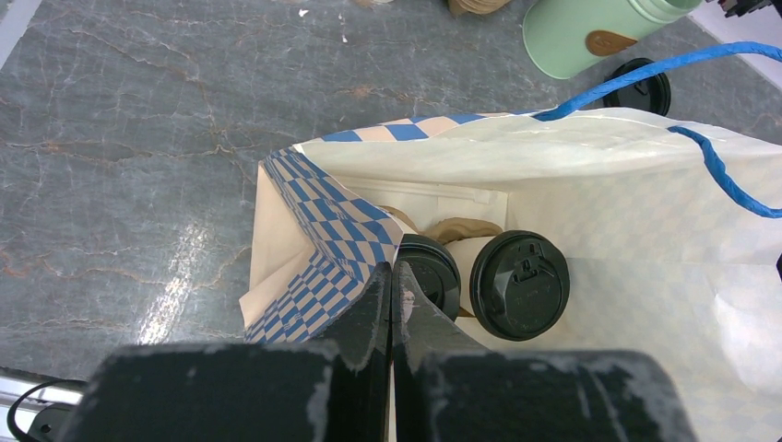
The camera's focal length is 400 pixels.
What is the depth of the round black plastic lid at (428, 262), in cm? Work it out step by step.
Real size ≈ 6.1 cm
Edge pixels: (407, 234), (459, 302)
Apparent size = √((459 - 407)² + (302 - 234)²) = 86 px
Depth = focal length · real size / apparent size = 400 · 6.1 / 86 = 28.4 cm
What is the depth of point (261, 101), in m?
0.378
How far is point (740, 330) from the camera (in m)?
0.215
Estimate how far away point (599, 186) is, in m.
0.292
